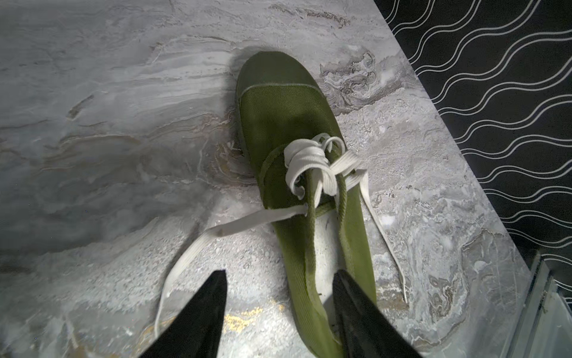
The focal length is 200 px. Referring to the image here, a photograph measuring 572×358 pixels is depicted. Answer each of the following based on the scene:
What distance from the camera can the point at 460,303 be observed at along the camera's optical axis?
26.0cm

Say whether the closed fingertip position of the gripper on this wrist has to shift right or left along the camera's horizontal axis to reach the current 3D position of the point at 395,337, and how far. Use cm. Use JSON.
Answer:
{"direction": "right", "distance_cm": 3.5}

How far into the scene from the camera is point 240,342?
6.51 inches

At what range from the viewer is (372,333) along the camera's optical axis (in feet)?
0.203

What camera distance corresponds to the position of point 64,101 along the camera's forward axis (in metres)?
0.153

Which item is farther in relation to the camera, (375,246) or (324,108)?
(375,246)

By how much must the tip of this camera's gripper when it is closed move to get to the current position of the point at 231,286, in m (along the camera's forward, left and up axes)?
(0.075, 0.043, -0.042)

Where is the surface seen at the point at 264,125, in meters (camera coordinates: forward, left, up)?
(0.165, 0.014, 0.034)

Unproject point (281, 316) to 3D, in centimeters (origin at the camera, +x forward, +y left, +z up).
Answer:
(18.0, 0.0, -12.4)

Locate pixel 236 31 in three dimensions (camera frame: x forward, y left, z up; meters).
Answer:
(0.217, 0.048, 0.139)

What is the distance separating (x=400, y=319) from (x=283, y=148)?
230mm

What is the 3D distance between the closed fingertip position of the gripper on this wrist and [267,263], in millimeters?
95

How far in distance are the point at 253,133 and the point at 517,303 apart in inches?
17.87

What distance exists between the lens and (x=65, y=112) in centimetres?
15.3

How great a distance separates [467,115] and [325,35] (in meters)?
0.278

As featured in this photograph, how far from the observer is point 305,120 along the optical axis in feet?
0.568

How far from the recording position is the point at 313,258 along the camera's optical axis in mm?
127

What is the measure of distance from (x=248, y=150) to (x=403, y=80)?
0.275m

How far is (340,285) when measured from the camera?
0.086m

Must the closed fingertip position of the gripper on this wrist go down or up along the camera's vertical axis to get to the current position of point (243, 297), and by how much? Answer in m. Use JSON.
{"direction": "down", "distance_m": 0.053}

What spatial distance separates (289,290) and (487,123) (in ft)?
1.279

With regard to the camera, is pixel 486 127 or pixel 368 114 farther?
pixel 486 127

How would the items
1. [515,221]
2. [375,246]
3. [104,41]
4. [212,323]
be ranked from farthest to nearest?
[515,221], [375,246], [104,41], [212,323]

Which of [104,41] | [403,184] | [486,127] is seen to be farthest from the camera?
[486,127]

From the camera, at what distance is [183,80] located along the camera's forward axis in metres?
0.188

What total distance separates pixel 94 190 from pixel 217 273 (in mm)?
130

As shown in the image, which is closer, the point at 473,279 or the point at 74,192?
the point at 74,192
